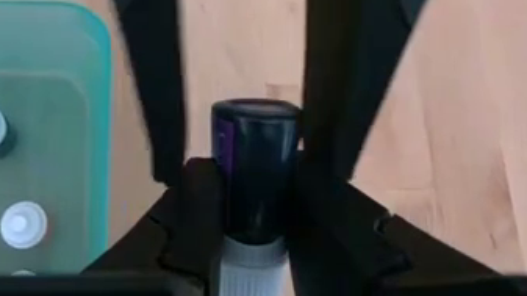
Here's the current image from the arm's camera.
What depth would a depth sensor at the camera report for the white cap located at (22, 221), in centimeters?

19.1 cm

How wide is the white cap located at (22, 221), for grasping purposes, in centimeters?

1.7 cm

